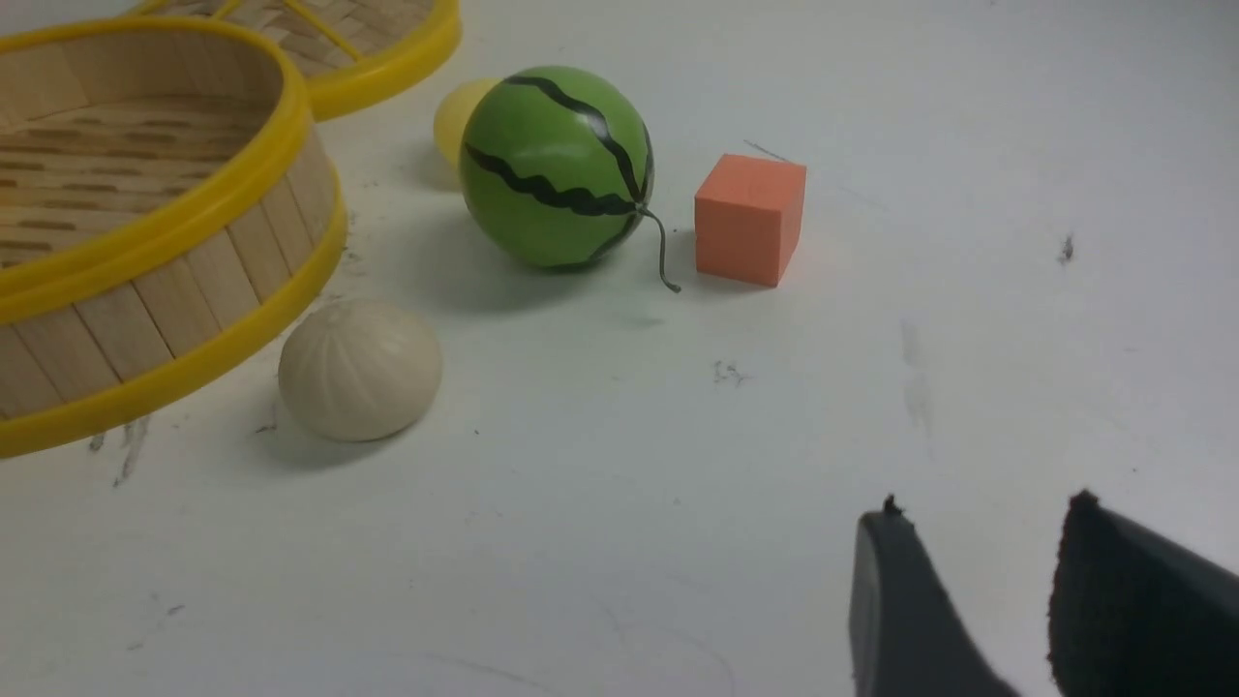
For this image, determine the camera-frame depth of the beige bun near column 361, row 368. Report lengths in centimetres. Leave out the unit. 28.1
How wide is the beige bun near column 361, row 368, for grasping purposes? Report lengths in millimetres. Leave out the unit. 52
